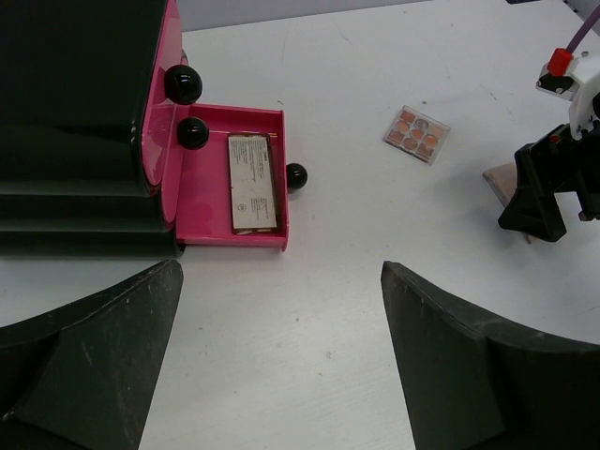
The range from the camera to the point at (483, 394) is 7cm.
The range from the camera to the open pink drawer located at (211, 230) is 39cm.
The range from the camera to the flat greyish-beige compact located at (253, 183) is 41cm.
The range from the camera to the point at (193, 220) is 39cm.
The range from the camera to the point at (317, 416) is 33cm.
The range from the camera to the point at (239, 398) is 33cm.
